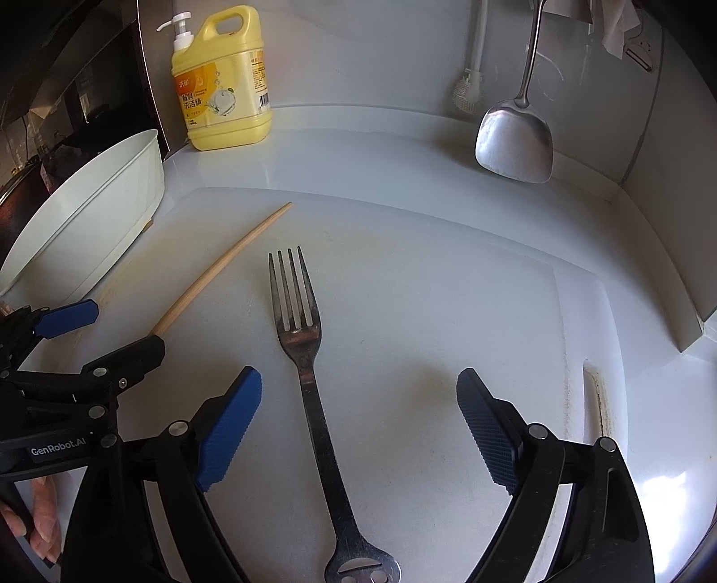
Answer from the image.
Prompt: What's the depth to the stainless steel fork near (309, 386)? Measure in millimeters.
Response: I'd say 118 millimeters.

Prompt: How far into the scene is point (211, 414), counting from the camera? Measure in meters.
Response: I'd estimate 0.074 meters.

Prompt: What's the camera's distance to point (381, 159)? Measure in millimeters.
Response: Depth: 272 millimeters.

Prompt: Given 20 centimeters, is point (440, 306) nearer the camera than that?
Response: yep

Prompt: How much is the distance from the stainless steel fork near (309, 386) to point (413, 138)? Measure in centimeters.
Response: ~34.6 centimeters

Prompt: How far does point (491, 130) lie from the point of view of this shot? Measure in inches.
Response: The camera is 9.0 inches from point (491, 130).

